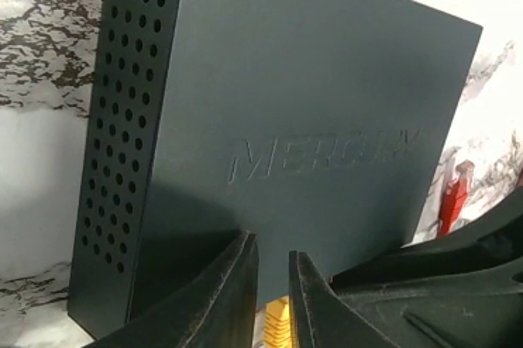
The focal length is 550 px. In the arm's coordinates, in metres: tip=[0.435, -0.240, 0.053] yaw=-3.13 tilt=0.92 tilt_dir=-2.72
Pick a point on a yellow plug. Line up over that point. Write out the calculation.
Yellow plug: at (278, 326)
Going straight down, the gripper lands at: (257, 258)
Gap right in the picture: about 0.027 m
Gap up in the picture: about -0.057 m
Picture right, in the arm's axes = (cos(yaw), sin(yaw)) = (cos(-3.13), sin(-3.13)) = (-1.000, -0.012)
Picture up, in the arm's axes = (-sin(yaw), cos(yaw)) = (0.012, -1.000)
Move = gap right * picture right + gap up * picture up = 0.027 * (-1.000, -0.012) + (-0.057) * (0.012, -1.000) = (-0.028, 0.057) m
New position = tip + move = (0.435, -0.240) + (-0.028, 0.057) = (0.407, -0.183) m
Length of the move = sqrt((-0.028)^2 + 0.057^2) = 0.064 m
Already lined up (within 0.02 m)? 0.064 >= 0.02, so no
